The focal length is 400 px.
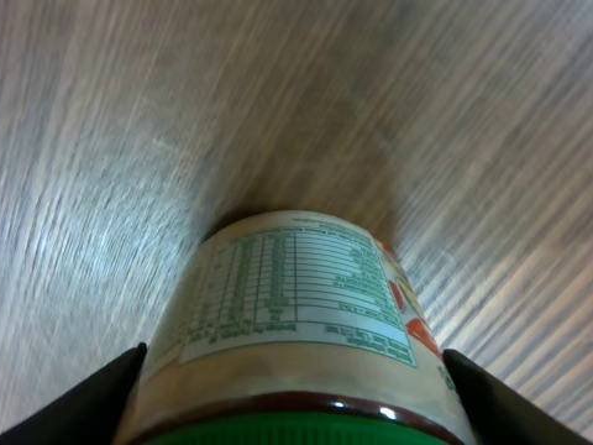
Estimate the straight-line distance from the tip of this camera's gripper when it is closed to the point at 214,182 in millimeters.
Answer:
51

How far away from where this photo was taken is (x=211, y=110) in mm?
97

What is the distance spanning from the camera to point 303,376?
6.1 cm

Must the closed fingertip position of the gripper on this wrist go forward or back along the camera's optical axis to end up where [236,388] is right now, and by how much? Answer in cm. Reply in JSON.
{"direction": "back", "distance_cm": 3.5}

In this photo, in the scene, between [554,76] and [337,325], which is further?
[554,76]

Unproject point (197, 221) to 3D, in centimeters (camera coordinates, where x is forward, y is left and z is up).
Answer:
(11.1, 2.7, 0.0)

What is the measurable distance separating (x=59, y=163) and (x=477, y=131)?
10.6cm

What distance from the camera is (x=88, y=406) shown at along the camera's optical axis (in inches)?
2.63

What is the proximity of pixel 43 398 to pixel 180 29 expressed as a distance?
138 millimetres

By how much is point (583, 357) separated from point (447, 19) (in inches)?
4.73

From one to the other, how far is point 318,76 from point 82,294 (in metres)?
0.095

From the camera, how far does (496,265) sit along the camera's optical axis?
11.7 centimetres

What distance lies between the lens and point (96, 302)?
0.124 meters

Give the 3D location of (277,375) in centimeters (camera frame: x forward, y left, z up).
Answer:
(6.1, 0.3, -2.3)

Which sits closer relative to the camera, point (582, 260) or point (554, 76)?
point (554, 76)

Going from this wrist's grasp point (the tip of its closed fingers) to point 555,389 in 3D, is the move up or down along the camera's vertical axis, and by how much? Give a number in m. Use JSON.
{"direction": "down", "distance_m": 0.025}

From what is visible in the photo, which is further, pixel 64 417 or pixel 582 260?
pixel 582 260

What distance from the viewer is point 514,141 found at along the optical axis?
100 millimetres

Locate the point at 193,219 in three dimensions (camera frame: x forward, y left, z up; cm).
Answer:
(11.0, 2.8, 0.1)

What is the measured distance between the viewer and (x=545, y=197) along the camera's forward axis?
10.7 centimetres

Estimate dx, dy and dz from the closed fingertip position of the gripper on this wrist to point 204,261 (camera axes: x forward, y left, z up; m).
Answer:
(0.003, 0.022, 0.025)

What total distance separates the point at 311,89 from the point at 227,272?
0.046 m

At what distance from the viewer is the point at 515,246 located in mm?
114

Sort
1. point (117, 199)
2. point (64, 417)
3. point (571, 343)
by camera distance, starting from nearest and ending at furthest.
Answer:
point (64, 417) → point (117, 199) → point (571, 343)

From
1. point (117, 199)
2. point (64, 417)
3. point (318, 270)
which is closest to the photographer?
point (64, 417)

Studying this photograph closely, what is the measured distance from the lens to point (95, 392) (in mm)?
70

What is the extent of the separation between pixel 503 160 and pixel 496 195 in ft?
0.033
